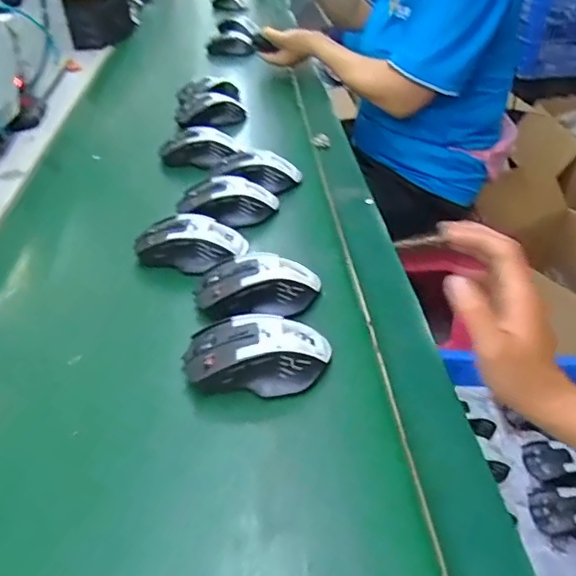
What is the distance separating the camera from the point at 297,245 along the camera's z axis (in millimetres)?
615

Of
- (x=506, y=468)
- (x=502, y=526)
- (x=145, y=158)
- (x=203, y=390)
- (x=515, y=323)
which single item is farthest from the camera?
(x=145, y=158)

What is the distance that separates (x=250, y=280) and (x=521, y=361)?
233mm

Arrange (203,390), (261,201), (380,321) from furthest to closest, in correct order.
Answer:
1. (261,201)
2. (380,321)
3. (203,390)

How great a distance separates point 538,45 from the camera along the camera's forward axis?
73.84 inches

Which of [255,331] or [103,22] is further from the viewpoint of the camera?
[103,22]

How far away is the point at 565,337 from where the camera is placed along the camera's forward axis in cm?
113.9

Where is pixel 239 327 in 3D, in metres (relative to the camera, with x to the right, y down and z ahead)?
(-0.039, 0.032, 0.424)

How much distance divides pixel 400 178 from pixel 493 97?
208 mm

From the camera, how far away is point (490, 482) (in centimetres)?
35.7

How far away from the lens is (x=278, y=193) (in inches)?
26.56

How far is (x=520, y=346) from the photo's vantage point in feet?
1.230

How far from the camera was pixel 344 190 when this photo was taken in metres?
0.669

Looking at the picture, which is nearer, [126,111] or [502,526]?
[502,526]

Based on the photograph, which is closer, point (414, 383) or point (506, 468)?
point (414, 383)

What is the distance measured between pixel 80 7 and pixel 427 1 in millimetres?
867

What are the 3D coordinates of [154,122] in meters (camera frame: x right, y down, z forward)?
(-0.359, -0.445, 1.430)

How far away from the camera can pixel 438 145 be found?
967 millimetres

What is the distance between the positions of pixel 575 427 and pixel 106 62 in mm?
1357

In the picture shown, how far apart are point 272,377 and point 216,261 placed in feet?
0.566

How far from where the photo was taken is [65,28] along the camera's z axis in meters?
1.155

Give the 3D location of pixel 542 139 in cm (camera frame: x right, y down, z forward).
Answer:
(74.0, -43.2, 154.6)

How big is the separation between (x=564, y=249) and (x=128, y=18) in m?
1.317
